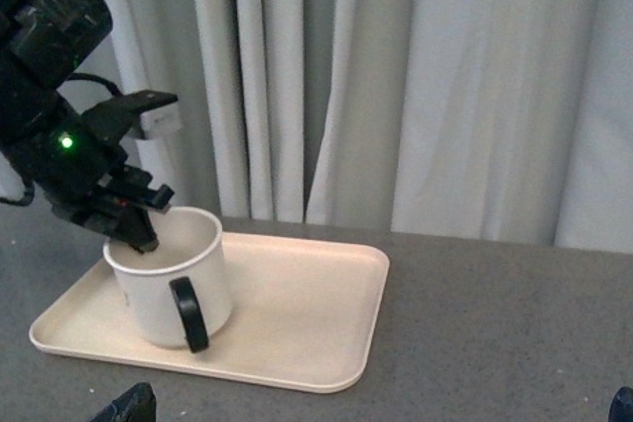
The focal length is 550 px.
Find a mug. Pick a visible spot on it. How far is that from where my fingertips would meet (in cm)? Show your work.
Where the fingertips would meet: at (381, 402), depth ≈ 10.0 cm
Mug: at (174, 286), depth ≈ 42.7 cm
Ahead = object depth − fingertip depth = 42.7 − 10.0 = 32.7 cm
Right of the fingertips ≈ -13.5 cm
Down from the fingertips ≈ -1.7 cm
Straight-line distance = √(ahead² + right² + down²) = √(32.7² + (-13.5)² + (-1.7)²) = 35.4 cm
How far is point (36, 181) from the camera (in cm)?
37.8
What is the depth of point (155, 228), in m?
0.481
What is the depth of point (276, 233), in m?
0.671
